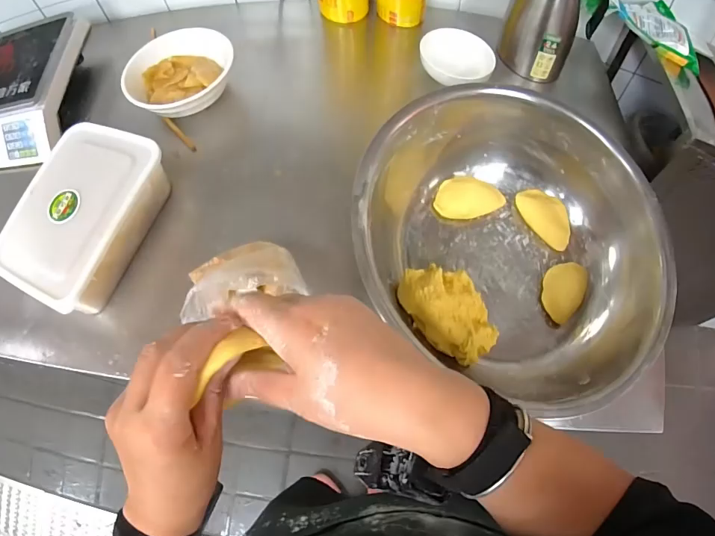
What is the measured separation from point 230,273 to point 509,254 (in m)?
0.376

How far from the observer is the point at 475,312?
0.547 metres

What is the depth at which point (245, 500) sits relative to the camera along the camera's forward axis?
116.1 centimetres

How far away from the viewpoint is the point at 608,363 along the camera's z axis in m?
0.498

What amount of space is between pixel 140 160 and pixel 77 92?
345 millimetres

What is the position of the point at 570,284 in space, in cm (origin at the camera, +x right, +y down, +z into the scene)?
(29.5, 1.4, 58.4)

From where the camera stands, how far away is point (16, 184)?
66.6cm

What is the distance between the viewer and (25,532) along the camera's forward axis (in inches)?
42.50

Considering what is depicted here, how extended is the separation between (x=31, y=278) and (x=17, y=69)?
44.8 centimetres

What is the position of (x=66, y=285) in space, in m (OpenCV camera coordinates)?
(-0.363, 0.014, 0.498)

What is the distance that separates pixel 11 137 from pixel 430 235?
2.420ft

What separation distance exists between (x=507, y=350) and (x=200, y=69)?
2.064 feet

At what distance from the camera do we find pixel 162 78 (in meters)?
0.676

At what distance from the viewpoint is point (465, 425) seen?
22.5cm

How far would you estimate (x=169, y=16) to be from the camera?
0.831 metres

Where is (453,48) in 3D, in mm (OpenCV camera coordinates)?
(170, -352, 676)

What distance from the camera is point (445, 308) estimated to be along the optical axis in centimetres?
52.4

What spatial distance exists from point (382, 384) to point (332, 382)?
25 mm
